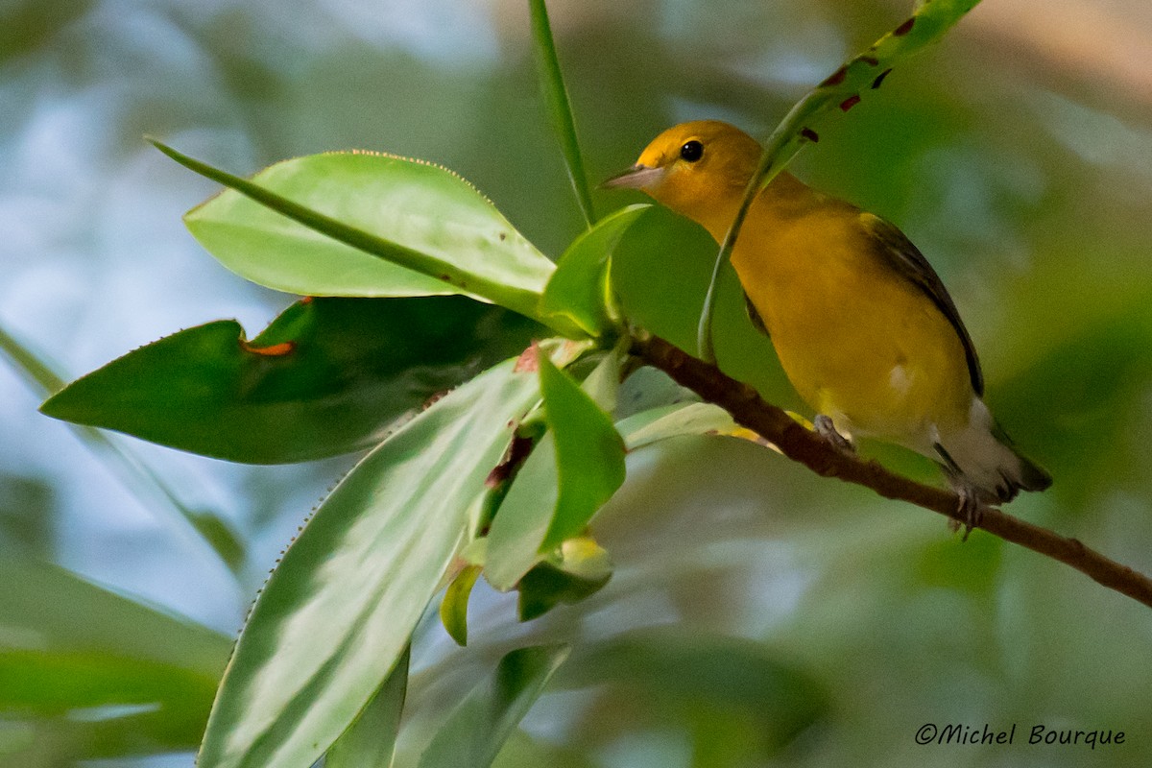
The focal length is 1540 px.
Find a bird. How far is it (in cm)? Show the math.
Location: (842, 310)
Opposite edges: (669, 131), (1015, 496)
Span in the image = √((1015 − 669)² + (496 − 131)²) = 503 px
True span ≈ 12.3 cm
Depth = focal length × true span ÷ span in the image = 1540 × 12.3 ÷ 503 = 37.7 cm
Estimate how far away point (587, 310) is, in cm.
25.1
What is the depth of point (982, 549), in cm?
43.5
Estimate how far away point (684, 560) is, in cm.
47.7
